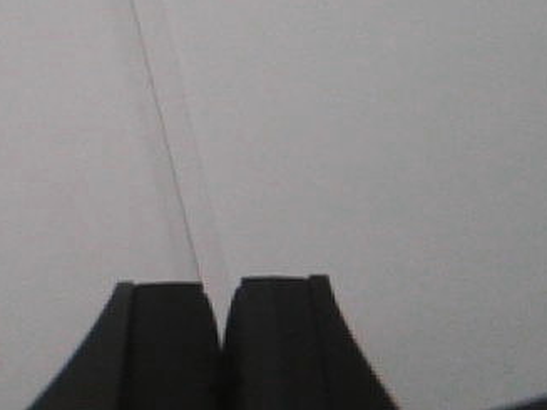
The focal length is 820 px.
* **lens-to-point (186, 109) distance:** 75.9 centimeters
* **viewer distance to point (487, 333):** 87.9 centimeters
* **spatial distance point (338, 193) to point (487, 333):** 22.1 centimeters
* **point (129, 24) distance from viewpoint:** 73.3 centimeters
* **point (193, 216) distance from viewpoint:** 78.0 centimeters
* **point (171, 211) z-depth:** 77.4 centimeters
* **camera-to-point (40, 171) distance:** 74.1 centimeters
* **range to point (338, 193):** 81.1 centimeters
